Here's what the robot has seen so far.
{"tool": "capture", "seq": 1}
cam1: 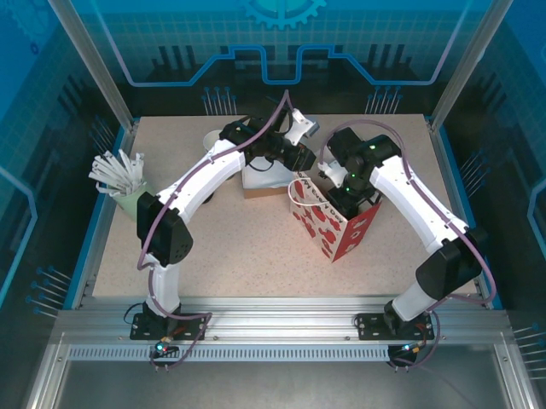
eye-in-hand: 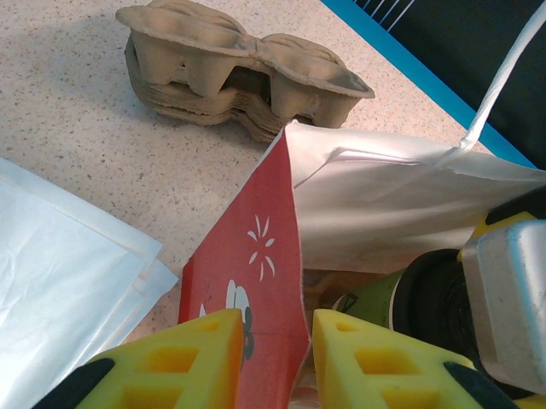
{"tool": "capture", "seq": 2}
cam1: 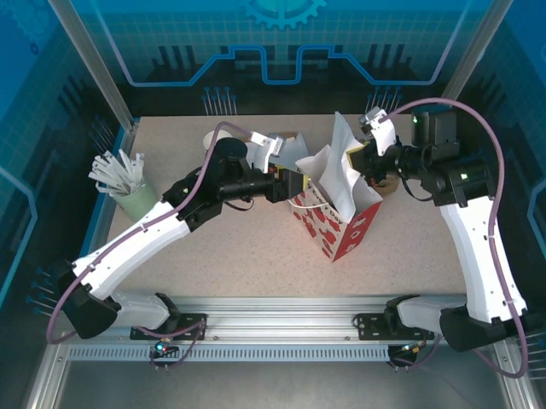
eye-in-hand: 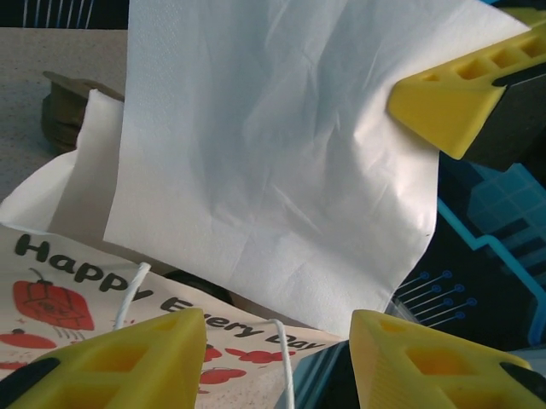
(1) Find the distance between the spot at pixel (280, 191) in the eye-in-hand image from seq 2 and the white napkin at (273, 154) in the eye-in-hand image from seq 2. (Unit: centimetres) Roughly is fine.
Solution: It's about 2 cm.
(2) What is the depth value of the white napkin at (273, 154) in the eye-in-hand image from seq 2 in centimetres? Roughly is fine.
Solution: Roughly 18 cm from the viewpoint.
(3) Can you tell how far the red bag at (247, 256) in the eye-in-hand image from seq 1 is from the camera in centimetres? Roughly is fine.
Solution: About 12 cm from the camera.
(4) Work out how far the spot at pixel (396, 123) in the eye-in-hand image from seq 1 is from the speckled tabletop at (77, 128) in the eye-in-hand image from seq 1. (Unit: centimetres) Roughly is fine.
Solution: They're about 41 cm apart.
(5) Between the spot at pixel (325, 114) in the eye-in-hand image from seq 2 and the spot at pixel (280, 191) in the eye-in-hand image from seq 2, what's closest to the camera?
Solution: The spot at pixel (325, 114) in the eye-in-hand image from seq 2 is the nearer one.
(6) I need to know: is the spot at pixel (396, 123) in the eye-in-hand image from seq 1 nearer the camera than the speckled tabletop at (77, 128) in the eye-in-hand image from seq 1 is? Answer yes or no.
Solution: no
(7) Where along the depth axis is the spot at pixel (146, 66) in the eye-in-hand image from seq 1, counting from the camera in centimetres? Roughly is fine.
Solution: Maybe 26 cm.
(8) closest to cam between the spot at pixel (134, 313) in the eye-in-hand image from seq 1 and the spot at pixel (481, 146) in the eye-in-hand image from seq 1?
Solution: The spot at pixel (134, 313) in the eye-in-hand image from seq 1 is closer to the camera.
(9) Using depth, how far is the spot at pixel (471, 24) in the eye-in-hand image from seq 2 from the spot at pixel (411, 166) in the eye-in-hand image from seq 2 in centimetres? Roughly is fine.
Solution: It's about 6 cm.
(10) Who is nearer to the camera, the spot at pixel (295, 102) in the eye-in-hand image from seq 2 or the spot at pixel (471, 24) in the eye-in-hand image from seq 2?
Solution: Pretty sure it's the spot at pixel (471, 24) in the eye-in-hand image from seq 2.
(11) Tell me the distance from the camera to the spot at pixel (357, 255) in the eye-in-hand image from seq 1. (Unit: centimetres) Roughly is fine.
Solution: Roughly 26 cm.
